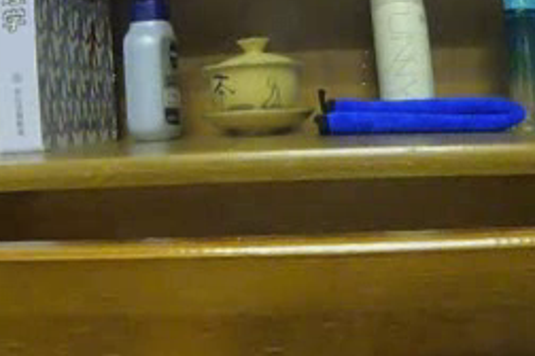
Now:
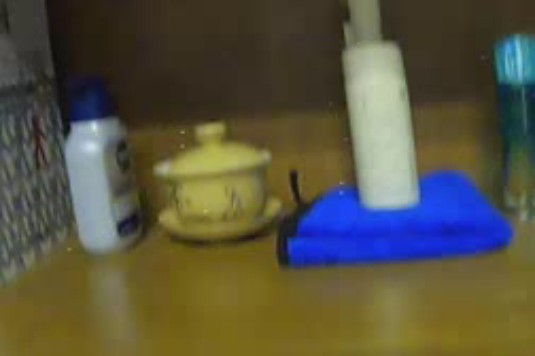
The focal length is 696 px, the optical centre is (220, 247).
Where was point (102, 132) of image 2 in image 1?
[158, 30]
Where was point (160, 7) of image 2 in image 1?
out of view
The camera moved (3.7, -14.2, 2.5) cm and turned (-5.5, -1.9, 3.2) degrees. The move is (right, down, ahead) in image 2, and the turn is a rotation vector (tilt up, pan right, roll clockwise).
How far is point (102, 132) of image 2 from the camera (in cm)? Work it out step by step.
Match in image 1: (158, 30)
Lens distortion: too large to triangulate
Estimated depth ≈ 44.9 cm
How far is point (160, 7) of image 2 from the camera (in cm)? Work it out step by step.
Match in image 1: out of view, so can't triangulate
Estimated depth ≈ 53.4 cm
